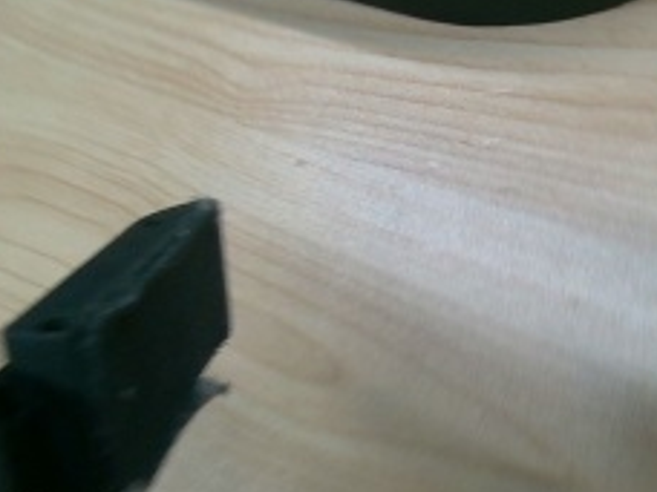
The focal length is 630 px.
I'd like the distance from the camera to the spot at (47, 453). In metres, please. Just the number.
0.070
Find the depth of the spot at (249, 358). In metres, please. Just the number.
0.134
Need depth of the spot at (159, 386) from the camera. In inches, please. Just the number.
3.1
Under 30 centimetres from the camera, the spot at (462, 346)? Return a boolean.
True
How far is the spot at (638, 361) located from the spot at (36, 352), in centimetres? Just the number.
10.1
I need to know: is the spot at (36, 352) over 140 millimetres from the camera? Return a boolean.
False
